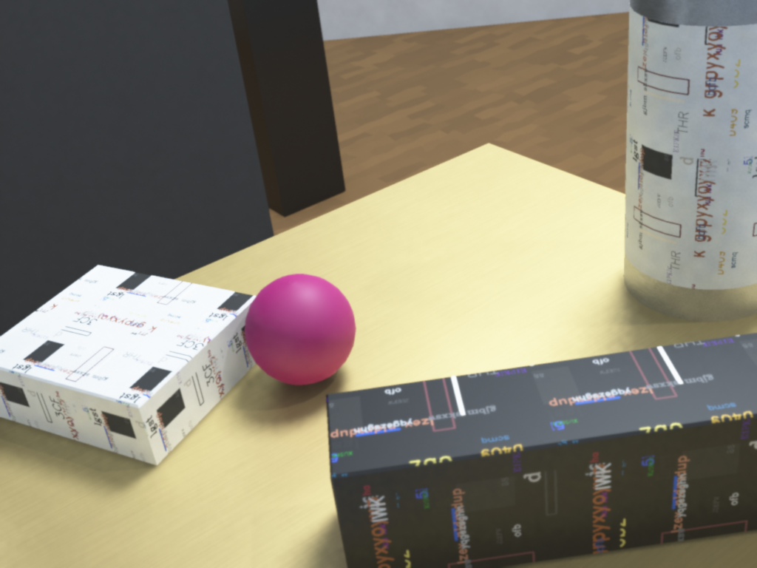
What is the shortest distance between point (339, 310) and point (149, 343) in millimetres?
73

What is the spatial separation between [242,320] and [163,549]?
0.099 m

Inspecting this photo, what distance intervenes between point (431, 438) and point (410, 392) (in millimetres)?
22

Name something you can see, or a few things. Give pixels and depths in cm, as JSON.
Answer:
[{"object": "ball", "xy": [300, 329], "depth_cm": 34.3}]

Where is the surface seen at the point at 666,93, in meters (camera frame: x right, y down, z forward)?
(0.102, -0.068, 0.335)

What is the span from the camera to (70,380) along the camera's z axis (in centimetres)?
34.1

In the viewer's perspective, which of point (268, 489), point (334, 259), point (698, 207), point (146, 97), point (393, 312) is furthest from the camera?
point (146, 97)

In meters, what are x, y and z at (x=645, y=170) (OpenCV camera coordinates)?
(0.101, -0.043, 0.358)

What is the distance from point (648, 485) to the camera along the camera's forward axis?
268mm

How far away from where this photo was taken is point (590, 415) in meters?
0.265

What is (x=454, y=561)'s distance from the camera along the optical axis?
27.7 cm

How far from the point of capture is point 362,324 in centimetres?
40.1

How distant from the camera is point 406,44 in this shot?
289.2 cm

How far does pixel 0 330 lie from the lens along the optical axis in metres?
0.757

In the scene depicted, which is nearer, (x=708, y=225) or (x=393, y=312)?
(x=708, y=225)

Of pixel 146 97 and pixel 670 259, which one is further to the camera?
pixel 146 97

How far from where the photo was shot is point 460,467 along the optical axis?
0.848 ft

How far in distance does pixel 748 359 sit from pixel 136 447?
8.19 inches
